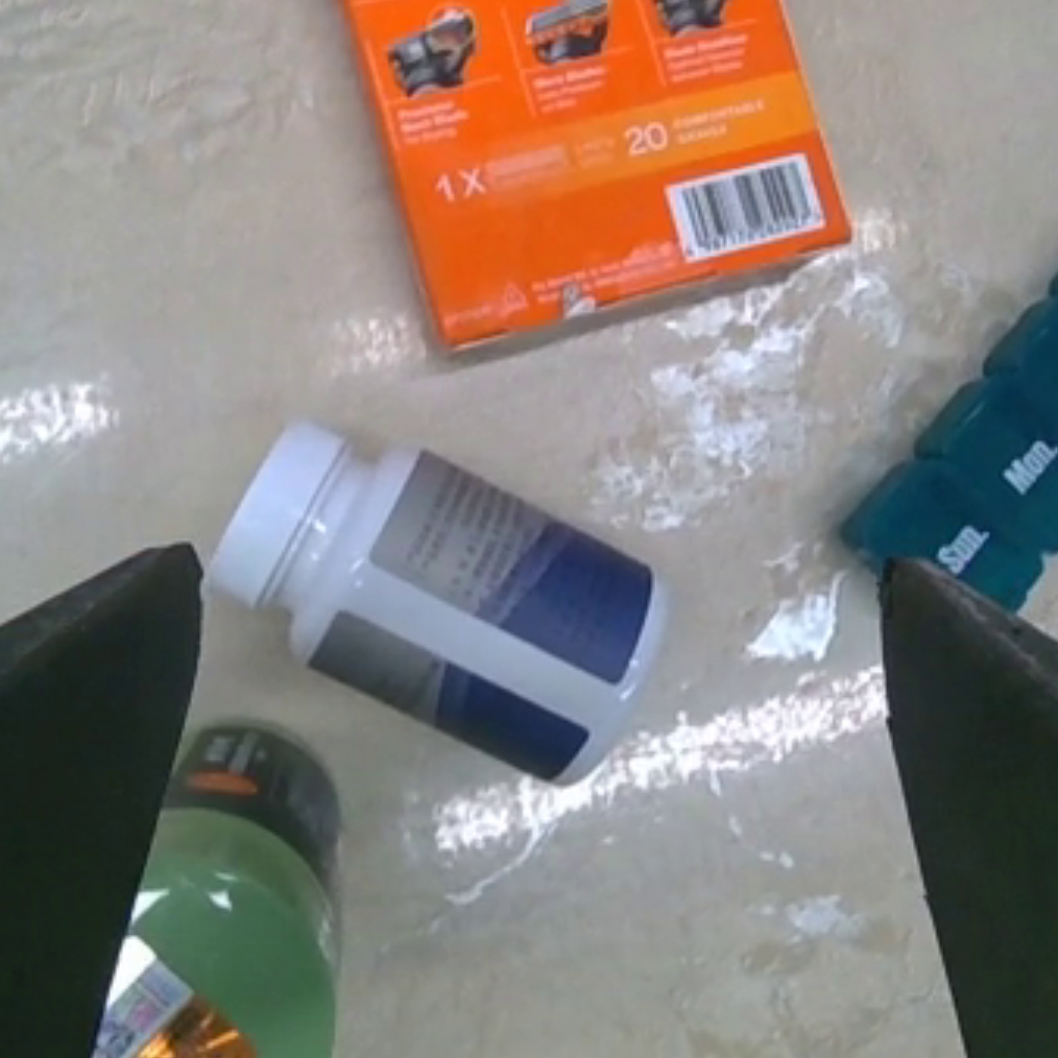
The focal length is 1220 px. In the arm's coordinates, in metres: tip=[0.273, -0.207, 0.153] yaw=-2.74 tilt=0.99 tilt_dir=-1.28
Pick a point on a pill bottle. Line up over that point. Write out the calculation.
Pill bottle: pixel (433, 590)
Where the gripper would land: (474, 568)
Offset right in the picture ≈ -0.007 m
Offset up in the picture ≈ -0.004 m
Picture right, in the arm's axes = (cos(yaw), sin(yaw)) = (cos(-2.74), sin(-2.74)) = (-0.920, -0.391)
Picture up, in the arm's axes = (-sin(yaw), cos(yaw)) = (0.391, -0.920)
Move = offset right * picture right + offset up * picture up = -0.007 * (-0.920, -0.391) + (-0.004) * (0.391, -0.920) = (0.005, 0.006) m
Goal = tip + move = (0.273, -0.207) + (0.005, 0.006) = (0.278, -0.201) m
Distance to move = sqrt(0.005^2 + 0.006^2) = 0.008 m
Lined up to begin with (within 0.02 m)? 0.008 < 0.02, so yes
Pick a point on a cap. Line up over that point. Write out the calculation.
Cap: pixel (258, 543)
Where the gripper would land: (474, 568)
Offset right in the picture ≈ -0.042 m
Offset up in the picture ≈ 0.005 m
Picture right, in the arm's axes = (cos(yaw), sin(yaw)) = (cos(-2.74), sin(-2.74)) = (-0.920, -0.391)
Picture up, in the arm's axes = (-sin(yaw), cos(yaw)) = (0.391, -0.920)
Move = offset right * picture right + offset up * picture up = -0.042 * (-0.920, -0.391) + 0.005 * (0.391, -0.920) = (0.041, 0.012) m
Goal = tip + move = (0.273, -0.207) + (0.041, 0.012) = (0.314, -0.195) m
Distance to move = sqrt(0.041^2 + 0.012^2) = 0.043 m
Lined up to begin with (within 0.02 m)? 0.043 >= 0.02, so no
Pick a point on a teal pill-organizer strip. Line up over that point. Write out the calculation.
Teal pill-organizer strip: pixel (1015, 461)
Where the gripper would land: (474, 568)
Offset right in the picture ≈ 0.130 m
Offset up in the picture ≈ 0.024 m
Picture right, in the arm's axes = (cos(yaw), sin(yaw)) = (cos(-2.74), sin(-2.74)) = (-0.920, -0.391)
Picture up, in the arm's axes = (-sin(yaw), cos(yaw)) = (0.391, -0.920)
Move = offset right * picture right + offset up * picture up = 0.130 * (-0.920, -0.391) + 0.024 * (0.391, -0.920) = (-0.110, -0.073) m
Goal = tip + move = (0.273, -0.207) + (-0.110, -0.073) = (0.163, -0.280) m
Distance to move = sqrt((-0.110)^2 + (-0.073)^2) = 0.132 m
Lined up to begin with (within 0.02 m)? 0.132 >= 0.02, so no
